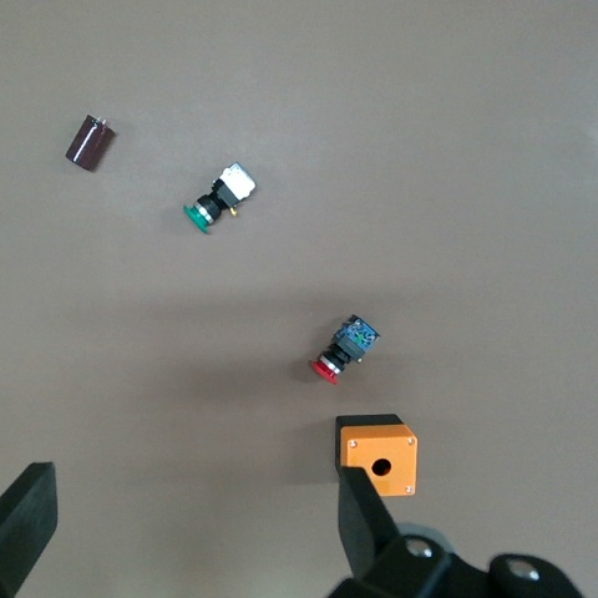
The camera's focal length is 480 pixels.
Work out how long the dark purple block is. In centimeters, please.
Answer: 5.5
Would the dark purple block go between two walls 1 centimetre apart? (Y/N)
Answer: N
